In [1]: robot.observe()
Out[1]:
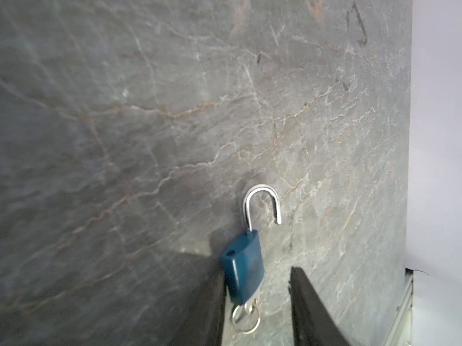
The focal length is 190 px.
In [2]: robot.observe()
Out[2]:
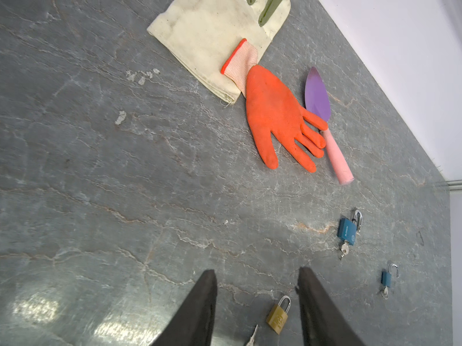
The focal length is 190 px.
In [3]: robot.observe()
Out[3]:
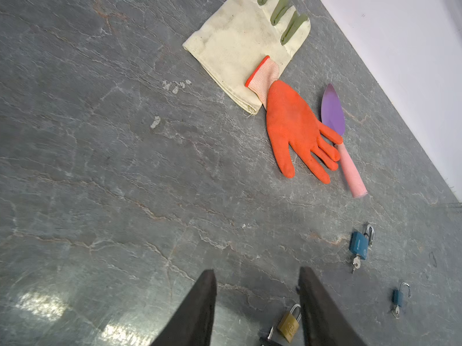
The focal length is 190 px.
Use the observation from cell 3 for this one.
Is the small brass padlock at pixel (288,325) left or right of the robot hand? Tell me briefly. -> The answer is right.
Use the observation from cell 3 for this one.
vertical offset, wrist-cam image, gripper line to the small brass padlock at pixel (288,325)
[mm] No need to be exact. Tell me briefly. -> About 198 mm down.
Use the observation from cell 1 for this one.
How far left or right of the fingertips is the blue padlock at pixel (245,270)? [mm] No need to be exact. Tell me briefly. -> Just about 3 mm left.
